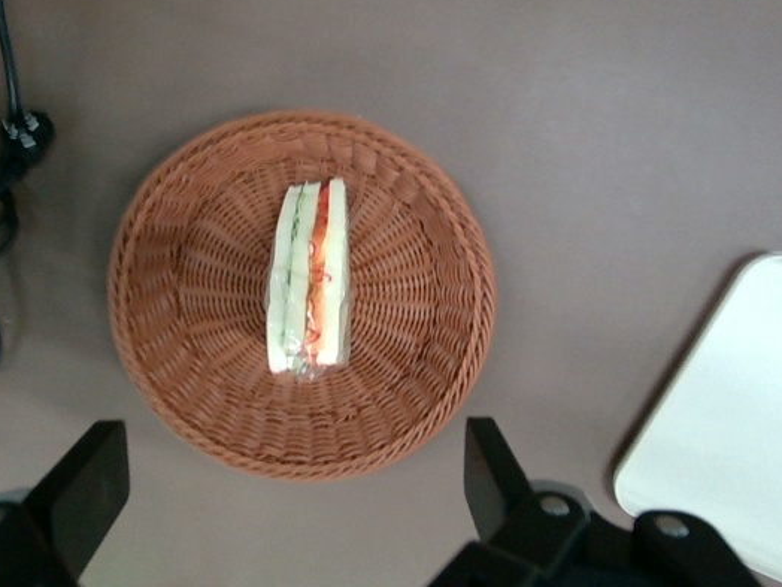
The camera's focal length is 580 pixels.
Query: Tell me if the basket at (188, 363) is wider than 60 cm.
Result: no
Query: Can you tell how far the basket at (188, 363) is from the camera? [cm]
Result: 48.7
